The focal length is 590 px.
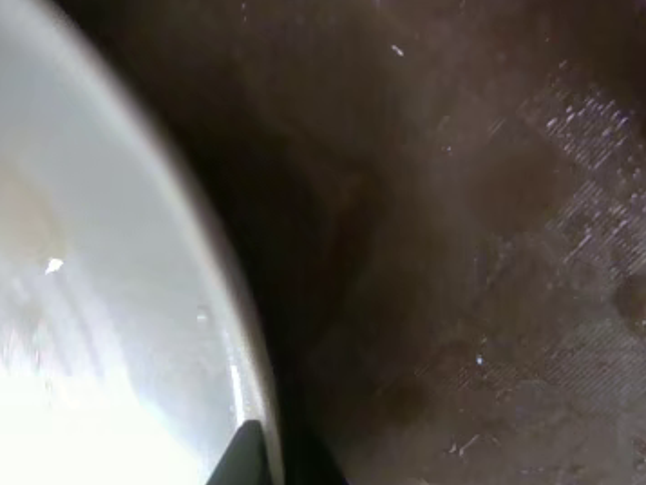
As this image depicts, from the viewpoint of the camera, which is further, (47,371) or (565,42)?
(47,371)

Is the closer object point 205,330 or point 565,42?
point 565,42

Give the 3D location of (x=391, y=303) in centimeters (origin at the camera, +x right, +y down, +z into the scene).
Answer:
(1.0, 0.9, 9.2)

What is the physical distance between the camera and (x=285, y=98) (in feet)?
0.290

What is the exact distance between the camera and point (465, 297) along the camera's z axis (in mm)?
88

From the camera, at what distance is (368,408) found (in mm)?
97

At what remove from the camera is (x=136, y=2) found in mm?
90

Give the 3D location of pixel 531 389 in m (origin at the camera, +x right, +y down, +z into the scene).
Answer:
(0.031, 0.022, 0.089)

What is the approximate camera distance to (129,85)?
0.306 feet

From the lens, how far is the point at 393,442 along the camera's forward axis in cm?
9.8

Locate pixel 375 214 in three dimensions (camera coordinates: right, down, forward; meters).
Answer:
(0.008, -0.004, 0.089)

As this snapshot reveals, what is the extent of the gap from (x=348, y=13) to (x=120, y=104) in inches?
1.54

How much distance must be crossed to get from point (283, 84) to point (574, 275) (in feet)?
0.163

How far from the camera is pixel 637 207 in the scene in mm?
79

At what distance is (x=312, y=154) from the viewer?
8.9 cm

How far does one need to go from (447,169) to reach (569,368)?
34mm

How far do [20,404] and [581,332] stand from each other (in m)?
0.107

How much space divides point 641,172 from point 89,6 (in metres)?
0.085

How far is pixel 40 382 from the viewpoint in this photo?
0.376ft

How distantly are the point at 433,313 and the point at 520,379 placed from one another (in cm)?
1.6
